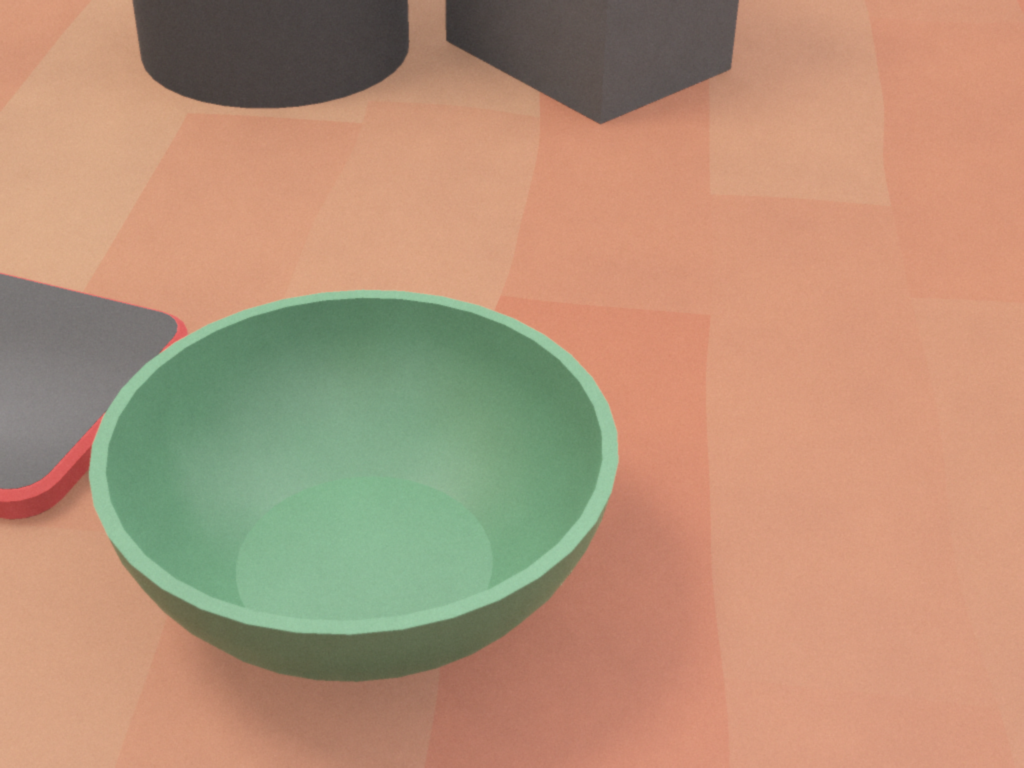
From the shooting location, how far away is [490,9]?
1.554ft

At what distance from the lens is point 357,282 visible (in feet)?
1.272

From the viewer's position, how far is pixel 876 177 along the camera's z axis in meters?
0.434

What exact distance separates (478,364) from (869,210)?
15.4 centimetres

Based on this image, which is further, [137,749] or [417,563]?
[417,563]

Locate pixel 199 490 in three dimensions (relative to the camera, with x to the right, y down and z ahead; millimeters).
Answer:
(-64, 22, 305)

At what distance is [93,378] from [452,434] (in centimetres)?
8.6

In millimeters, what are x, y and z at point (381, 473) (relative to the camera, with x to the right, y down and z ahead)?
(-28, 19, 323)

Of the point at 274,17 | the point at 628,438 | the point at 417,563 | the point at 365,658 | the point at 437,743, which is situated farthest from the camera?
the point at 274,17

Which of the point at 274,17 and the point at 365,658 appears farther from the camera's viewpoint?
the point at 274,17

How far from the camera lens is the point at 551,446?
0.306 meters

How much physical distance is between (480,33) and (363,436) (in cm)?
20.3

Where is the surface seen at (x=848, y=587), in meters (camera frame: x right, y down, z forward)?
(0.068, 0.041, 0.304)

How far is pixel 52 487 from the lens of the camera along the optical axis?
31.5 cm

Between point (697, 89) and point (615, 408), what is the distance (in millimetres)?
165

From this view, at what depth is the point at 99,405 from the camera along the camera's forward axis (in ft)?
1.094

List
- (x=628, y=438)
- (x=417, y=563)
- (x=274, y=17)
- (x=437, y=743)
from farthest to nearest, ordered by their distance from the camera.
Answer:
1. (x=274, y=17)
2. (x=628, y=438)
3. (x=417, y=563)
4. (x=437, y=743)

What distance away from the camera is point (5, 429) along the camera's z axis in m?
0.326

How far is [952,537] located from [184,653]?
16.0 centimetres

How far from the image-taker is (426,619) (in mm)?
246

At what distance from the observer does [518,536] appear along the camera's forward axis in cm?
30.3

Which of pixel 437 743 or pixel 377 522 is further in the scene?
pixel 377 522
